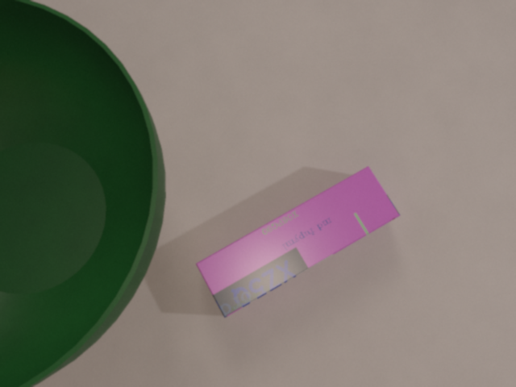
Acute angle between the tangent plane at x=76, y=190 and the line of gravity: 90 degrees
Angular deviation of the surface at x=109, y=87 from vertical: 25 degrees
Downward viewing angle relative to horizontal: 77 degrees
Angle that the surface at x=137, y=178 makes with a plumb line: 48 degrees
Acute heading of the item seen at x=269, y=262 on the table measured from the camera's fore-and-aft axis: 62 degrees
